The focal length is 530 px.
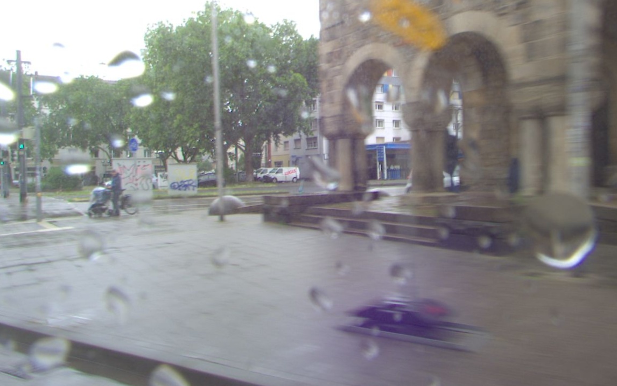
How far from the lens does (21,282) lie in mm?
7259

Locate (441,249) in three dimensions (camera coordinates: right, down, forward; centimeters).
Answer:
(203, 83, 801)

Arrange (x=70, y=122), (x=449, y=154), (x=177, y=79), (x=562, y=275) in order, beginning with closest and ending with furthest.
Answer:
(x=562, y=275), (x=449, y=154), (x=177, y=79), (x=70, y=122)

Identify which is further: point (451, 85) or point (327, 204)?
point (327, 204)

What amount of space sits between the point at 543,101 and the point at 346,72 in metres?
5.54

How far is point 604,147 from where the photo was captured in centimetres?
1379

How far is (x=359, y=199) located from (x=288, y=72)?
1884 inches

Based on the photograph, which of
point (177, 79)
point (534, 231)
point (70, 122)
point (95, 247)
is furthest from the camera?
point (70, 122)

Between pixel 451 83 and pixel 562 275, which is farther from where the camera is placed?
pixel 451 83

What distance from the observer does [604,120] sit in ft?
45.1

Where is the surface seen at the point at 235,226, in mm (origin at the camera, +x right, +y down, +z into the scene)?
(-1725, 768, 12671)

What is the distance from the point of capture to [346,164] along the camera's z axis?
13.3 meters

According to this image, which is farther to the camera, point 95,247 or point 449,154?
point 449,154

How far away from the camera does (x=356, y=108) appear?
13338 mm

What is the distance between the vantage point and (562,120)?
8232 millimetres

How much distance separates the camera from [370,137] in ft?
44.7

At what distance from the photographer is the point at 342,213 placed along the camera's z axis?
11.3 m

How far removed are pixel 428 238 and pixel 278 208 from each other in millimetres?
4651

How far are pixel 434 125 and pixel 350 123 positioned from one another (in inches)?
106

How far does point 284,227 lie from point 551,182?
18.9 ft

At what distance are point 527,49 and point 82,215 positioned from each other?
58.4 feet

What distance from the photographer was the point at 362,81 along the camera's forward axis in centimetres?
1301

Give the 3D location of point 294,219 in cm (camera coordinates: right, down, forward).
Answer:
(-31, 57, 1229)
